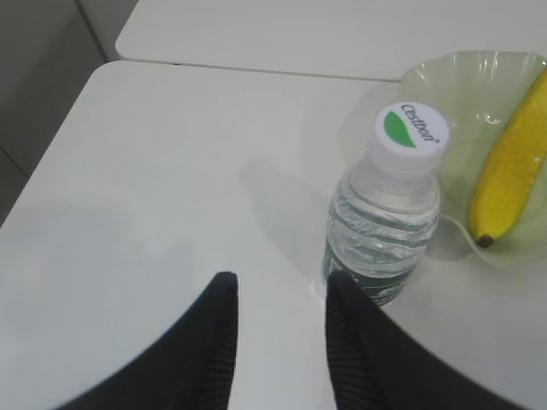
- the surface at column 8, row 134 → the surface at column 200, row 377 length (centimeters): 120.5
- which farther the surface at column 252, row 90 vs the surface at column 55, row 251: surface at column 252, row 90
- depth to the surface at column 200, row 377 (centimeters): 6.9
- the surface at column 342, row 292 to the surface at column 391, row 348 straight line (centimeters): 2.4
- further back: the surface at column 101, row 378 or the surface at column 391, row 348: surface at column 101, row 378
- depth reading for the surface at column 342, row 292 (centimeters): 10.3
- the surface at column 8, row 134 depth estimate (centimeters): 106.5
